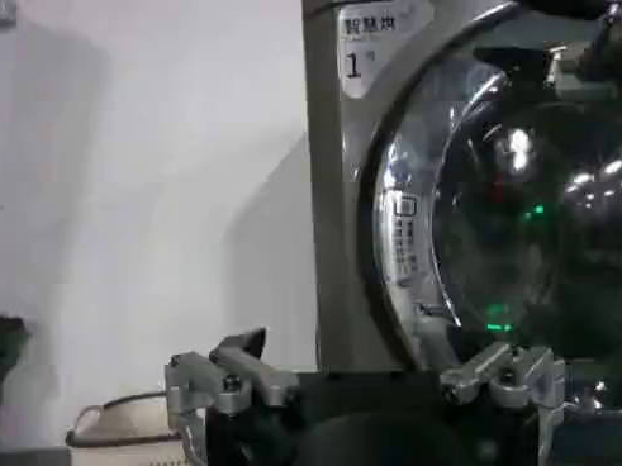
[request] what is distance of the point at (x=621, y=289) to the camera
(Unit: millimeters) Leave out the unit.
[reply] 477
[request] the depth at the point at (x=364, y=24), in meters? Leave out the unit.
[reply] 0.502
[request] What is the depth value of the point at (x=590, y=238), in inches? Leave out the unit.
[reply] 18.9
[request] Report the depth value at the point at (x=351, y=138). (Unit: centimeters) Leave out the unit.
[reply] 49.8
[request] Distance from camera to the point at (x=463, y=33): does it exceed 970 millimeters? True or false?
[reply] False.
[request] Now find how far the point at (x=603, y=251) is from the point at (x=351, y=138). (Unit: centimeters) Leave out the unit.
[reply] 33.2
